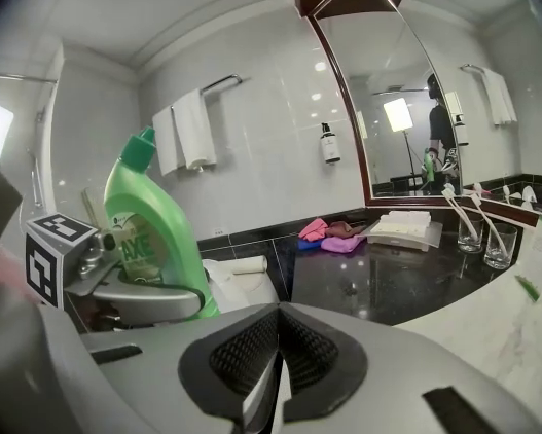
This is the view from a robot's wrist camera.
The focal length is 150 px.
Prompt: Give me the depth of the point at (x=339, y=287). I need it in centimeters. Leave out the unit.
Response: 34.5

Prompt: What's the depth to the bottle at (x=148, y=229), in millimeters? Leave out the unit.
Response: 120

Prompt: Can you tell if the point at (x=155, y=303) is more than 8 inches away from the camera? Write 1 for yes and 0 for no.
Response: 0

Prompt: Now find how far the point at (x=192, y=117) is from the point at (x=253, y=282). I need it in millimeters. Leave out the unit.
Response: 830

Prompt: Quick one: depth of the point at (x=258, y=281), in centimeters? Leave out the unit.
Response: 72.0

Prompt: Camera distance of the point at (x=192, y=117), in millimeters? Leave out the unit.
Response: 625

